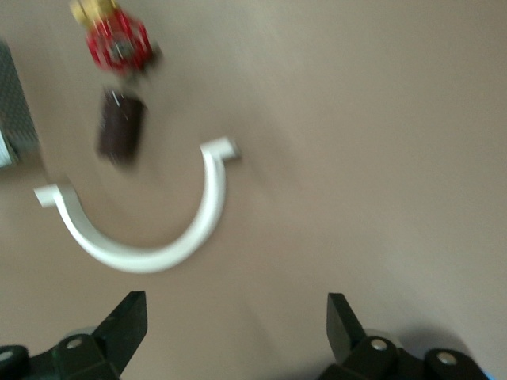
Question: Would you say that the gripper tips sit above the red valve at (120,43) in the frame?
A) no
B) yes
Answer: A

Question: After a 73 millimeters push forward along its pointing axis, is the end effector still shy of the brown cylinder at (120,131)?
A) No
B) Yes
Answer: B

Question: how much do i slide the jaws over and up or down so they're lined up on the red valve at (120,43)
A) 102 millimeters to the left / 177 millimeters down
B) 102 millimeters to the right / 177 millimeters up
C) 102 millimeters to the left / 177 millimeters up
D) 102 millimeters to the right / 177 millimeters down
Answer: C

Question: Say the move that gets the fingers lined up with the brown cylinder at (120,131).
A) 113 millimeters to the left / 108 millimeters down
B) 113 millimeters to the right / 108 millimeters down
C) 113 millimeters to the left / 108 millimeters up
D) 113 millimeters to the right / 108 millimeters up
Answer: C

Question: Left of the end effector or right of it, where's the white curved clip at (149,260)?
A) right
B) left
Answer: B

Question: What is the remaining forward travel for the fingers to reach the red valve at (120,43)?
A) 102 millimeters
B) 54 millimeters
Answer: A

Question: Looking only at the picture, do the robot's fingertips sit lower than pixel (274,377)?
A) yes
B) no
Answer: B

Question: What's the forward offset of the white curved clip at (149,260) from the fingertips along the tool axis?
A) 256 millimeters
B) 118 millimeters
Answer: B

